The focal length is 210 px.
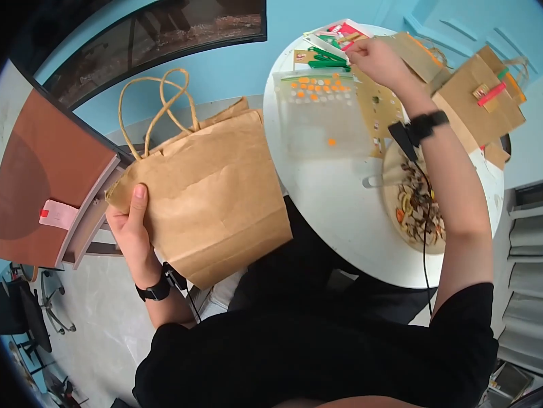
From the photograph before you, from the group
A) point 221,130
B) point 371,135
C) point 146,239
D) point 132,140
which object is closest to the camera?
point 221,130

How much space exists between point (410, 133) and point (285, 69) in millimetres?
362

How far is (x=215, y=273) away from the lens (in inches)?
13.80

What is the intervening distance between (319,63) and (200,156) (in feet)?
1.405

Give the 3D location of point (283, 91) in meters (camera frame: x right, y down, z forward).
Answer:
(0.021, -0.262, 0.433)

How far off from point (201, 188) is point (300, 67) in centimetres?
42.1

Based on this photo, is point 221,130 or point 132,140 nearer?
point 221,130

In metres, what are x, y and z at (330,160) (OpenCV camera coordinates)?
(0.121, -0.091, 0.411)

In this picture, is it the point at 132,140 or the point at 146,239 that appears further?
the point at 132,140

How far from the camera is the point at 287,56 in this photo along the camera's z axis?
1.521 ft

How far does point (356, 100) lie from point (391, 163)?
17.6cm

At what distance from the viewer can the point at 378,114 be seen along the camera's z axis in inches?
16.76

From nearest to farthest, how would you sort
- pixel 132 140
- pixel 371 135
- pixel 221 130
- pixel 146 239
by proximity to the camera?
1. pixel 221 130
2. pixel 146 239
3. pixel 371 135
4. pixel 132 140

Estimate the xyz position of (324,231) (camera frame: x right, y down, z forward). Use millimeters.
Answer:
(105, 55, 399)

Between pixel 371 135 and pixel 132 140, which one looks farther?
pixel 132 140

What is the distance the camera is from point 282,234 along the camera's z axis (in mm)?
362

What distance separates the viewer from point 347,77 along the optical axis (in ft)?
1.392

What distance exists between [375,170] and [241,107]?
12.77 inches

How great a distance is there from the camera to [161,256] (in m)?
0.324

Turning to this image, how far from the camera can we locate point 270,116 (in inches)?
16.99

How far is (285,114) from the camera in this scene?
0.425m

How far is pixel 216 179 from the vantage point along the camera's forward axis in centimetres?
24.2

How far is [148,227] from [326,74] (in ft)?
1.617
